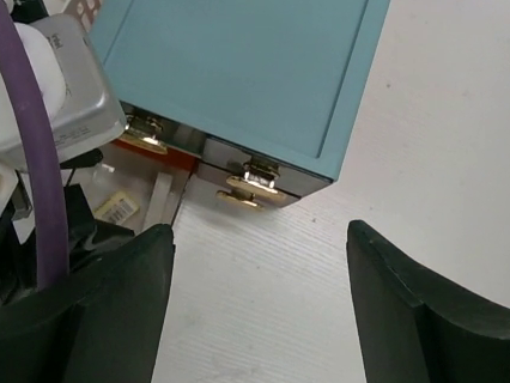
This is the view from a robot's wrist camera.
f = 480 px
Compute the distance along the gripper's forward axis from the finger tips to the teal-topped drawer box at (238, 26). Measure in millimetres. A rough figure will do. -> 169 millimeters
left or right of the jaws: the teal-topped drawer box at (238, 26) -> left
